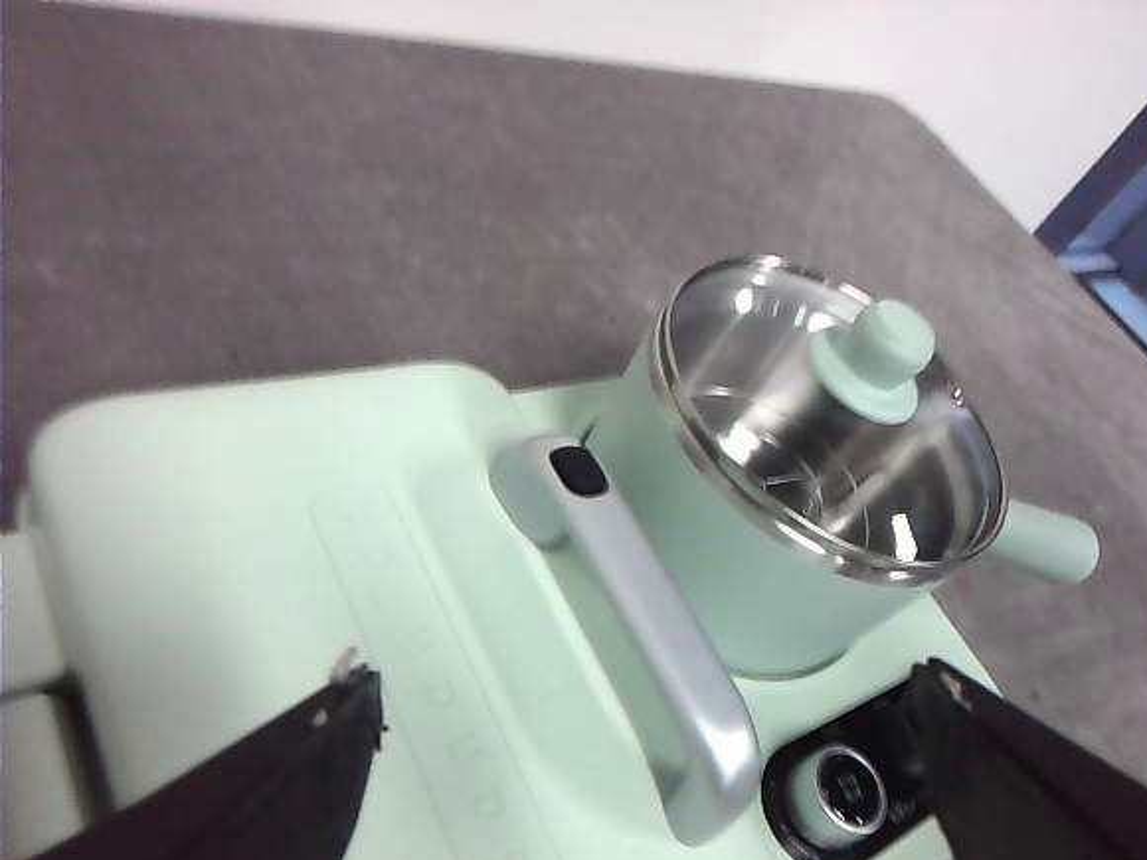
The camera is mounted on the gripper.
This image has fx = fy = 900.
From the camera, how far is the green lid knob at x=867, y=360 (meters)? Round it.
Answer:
0.33 meters.
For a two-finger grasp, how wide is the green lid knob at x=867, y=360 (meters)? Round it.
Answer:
0.04 meters.
